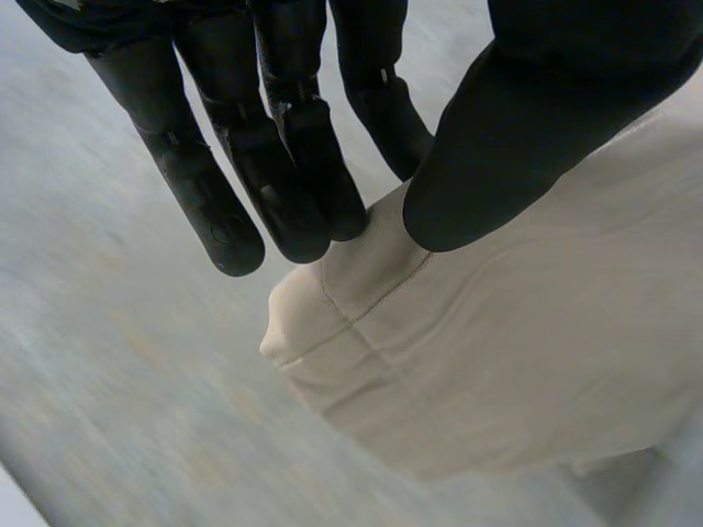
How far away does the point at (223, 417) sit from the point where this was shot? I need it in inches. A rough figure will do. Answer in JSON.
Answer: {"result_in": 21}
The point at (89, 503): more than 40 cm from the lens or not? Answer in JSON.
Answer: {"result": true}
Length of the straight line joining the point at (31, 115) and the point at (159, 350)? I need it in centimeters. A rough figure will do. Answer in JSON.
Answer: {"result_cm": 43}
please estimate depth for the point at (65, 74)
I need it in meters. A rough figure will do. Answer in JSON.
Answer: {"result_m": 0.68}
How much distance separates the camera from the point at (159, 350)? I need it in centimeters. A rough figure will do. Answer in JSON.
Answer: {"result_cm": 57}
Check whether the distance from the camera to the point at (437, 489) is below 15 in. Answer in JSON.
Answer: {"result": false}
